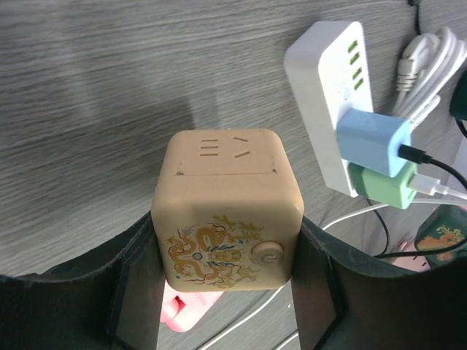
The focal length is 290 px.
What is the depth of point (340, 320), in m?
0.07
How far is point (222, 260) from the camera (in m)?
0.12
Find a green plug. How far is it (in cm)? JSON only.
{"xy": [383, 182], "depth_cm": 22.7}
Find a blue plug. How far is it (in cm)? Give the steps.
Position in the image: (373, 142)
Opposite edges: (335, 132), (398, 148)
Apparent size = √((398 − 335)² + (148 − 132)²) = 65 px
Real size ≈ 4.4 cm
Distance = focal length × real size ÷ apparent size = 290 × 4.4 ÷ 65 = 19.6 cm
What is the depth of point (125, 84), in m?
0.14
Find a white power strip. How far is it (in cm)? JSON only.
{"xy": [328, 87], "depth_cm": 19.3}
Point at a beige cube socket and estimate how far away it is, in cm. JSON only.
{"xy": [226, 208], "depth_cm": 10.1}
